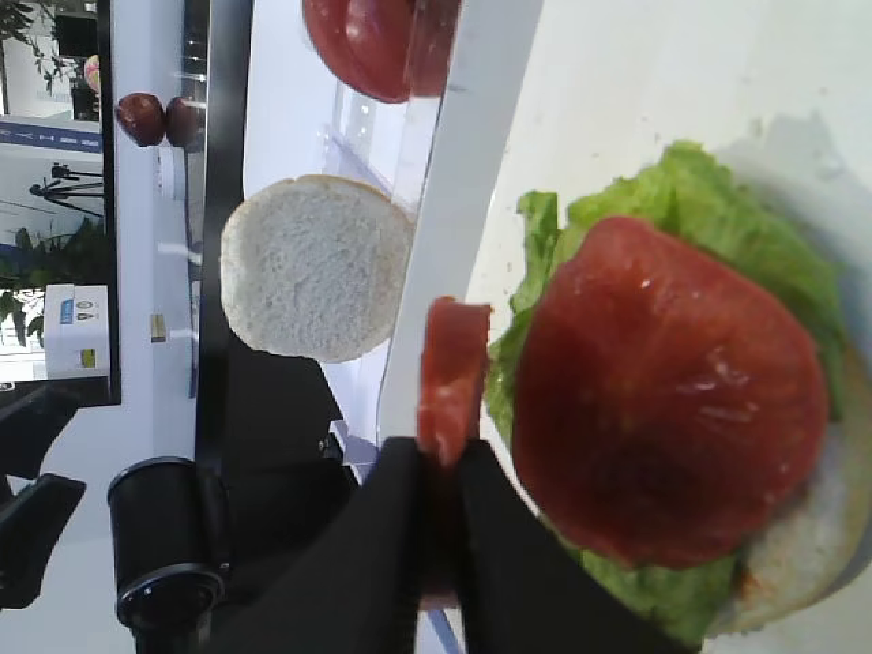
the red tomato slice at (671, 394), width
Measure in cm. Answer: 6.1
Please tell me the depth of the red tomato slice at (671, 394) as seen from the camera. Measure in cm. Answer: 12.8
